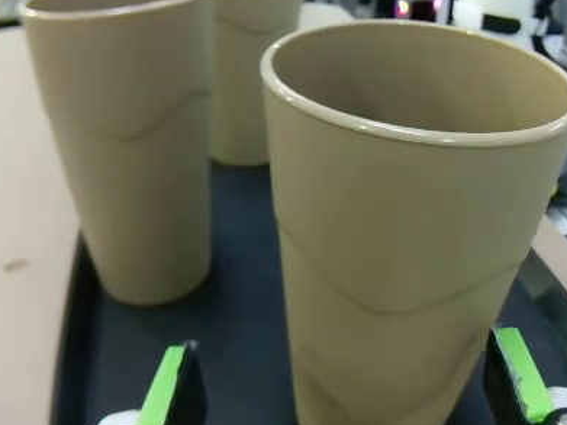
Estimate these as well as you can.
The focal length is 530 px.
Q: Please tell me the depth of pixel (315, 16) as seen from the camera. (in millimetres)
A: About 713 mm.
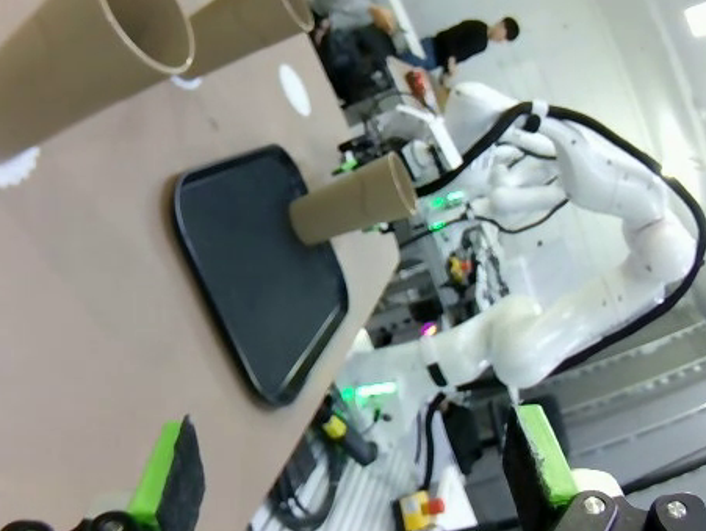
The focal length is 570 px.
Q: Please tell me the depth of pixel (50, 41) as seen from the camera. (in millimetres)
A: About 261 mm.
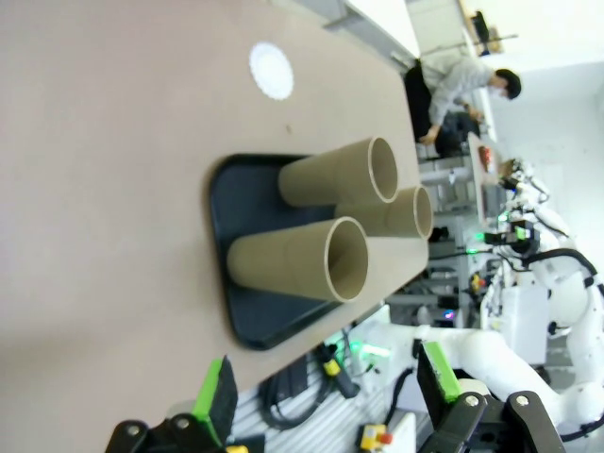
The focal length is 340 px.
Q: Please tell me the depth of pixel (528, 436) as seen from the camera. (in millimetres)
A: About 63 mm.
